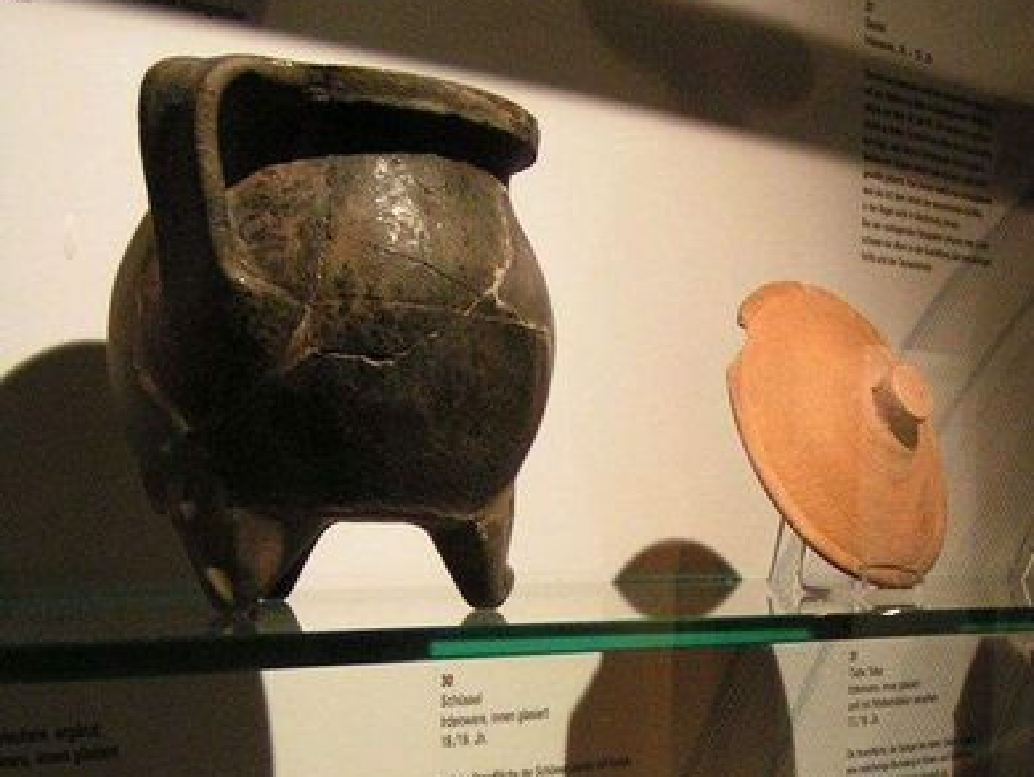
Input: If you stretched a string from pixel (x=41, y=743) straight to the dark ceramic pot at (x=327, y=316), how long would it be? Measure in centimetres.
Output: 22.6cm
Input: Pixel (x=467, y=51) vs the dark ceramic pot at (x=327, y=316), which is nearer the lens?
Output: The dark ceramic pot at (x=327, y=316)
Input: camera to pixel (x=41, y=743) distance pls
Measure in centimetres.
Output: 107.9cm
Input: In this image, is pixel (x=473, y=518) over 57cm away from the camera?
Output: Yep
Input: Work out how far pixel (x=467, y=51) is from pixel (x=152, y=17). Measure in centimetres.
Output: 15.7cm
